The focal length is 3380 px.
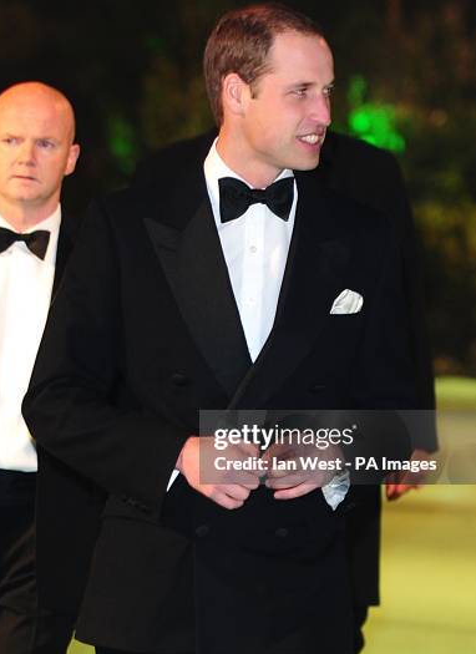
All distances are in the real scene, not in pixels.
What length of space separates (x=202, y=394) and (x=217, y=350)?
9 cm

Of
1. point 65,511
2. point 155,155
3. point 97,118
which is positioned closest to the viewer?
point 65,511

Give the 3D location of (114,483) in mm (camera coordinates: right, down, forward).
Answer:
(-227, 287, 6184)

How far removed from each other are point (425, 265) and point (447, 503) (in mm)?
12460

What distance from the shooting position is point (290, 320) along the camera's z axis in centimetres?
629

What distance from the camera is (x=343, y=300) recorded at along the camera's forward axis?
6.48 metres

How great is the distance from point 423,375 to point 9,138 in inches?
57.0

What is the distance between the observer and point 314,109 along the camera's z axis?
21.2 ft

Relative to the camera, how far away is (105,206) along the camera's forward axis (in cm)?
648

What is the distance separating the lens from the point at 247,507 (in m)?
6.26

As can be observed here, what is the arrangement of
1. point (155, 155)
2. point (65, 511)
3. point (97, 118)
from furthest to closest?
point (97, 118) → point (155, 155) → point (65, 511)

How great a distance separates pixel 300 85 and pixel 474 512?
11143 mm

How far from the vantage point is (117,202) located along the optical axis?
21.3ft

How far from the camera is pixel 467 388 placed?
23.5 m

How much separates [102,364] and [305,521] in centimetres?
49

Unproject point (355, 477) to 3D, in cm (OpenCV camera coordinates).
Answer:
(22, 28, 629)

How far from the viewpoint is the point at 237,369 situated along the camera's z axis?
628 centimetres

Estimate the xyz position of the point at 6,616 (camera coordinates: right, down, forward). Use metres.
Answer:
(-0.58, 0.73, 8.50)

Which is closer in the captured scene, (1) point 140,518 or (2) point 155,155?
(1) point 140,518

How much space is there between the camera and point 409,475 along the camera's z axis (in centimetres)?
648

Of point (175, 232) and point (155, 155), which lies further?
point (155, 155)

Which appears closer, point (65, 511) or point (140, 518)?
point (140, 518)

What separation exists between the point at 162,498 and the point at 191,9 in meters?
26.5
